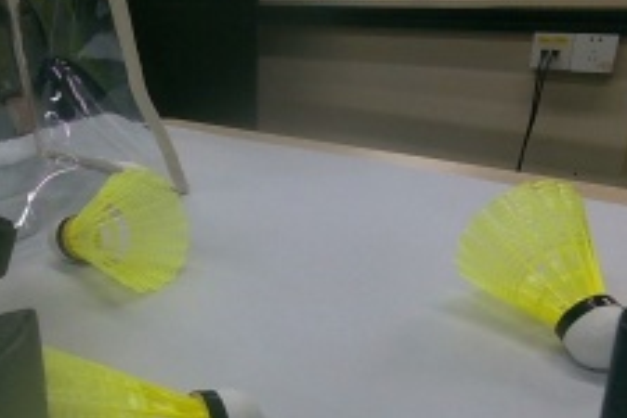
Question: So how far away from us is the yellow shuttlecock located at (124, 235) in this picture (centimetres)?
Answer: Approximately 32.0 cm.

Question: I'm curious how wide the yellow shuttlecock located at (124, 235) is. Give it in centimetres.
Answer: It's about 5.7 cm across.

